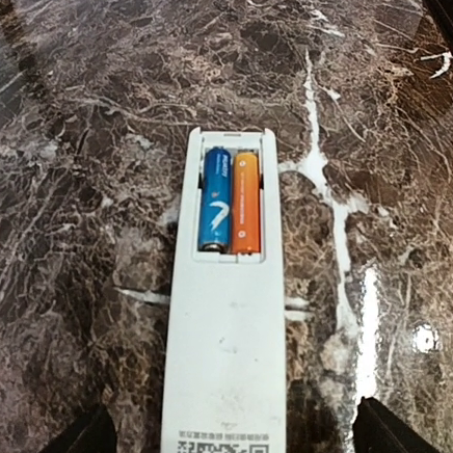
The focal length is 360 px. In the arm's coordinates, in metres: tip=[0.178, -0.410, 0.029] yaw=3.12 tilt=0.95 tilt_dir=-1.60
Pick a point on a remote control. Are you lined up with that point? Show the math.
Remote control: at (220, 346)
Where the gripper would land, going straight down: (235, 422)
Error right in the image: about -0.004 m
Error up in the image: about 0.022 m
Image right, in the arm's axes = (cos(yaw), sin(yaw)) = (cos(3.12), sin(3.12)) = (-1.000, 0.022)
Image up, in the arm's axes = (-sin(yaw), cos(yaw)) = (-0.022, -1.000)
Move = error right * image right + error up * image up = -0.004 * (-1.000, 0.022) + 0.022 * (-0.022, -1.000) = (0.004, -0.022) m
New position = tip + move = (0.178, -0.410) + (0.004, -0.022) = (0.182, -0.432) m
Length of the move = sqrt(0.004^2 + (-0.022)^2) = 0.022 m
Lined up (within 0.02 m)? 0.022 >= 0.02, so no
